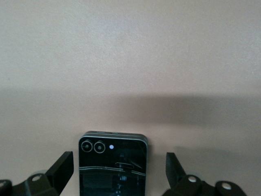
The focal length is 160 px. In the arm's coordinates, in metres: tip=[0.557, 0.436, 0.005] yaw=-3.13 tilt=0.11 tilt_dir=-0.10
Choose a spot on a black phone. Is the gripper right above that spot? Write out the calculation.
Black phone: at (113, 163)
Spot straight below the gripper: (121, 156)
Gap right in the picture ≈ -0.007 m
Gap up in the picture ≈ -0.006 m
Picture right, in the arm's axes = (cos(yaw), sin(yaw)) = (cos(-3.13), sin(-3.13)) = (-1.000, -0.012)
Picture up, in the arm's axes = (-sin(yaw), cos(yaw)) = (0.012, -1.000)
Move = gap right × picture right + gap up × picture up = -0.007 × (-1.000, -0.012) + (-0.006) × (0.012, -1.000) = (0.007, 0.006) m
Goal = tip + move = (0.557, 0.436) + (0.007, 0.006) = (0.564, 0.442) m
Length of the move = √(0.007² + 0.006²) = 0.009 m
Lined up (within 0.02 m)? 0.009 < 0.02, so yes
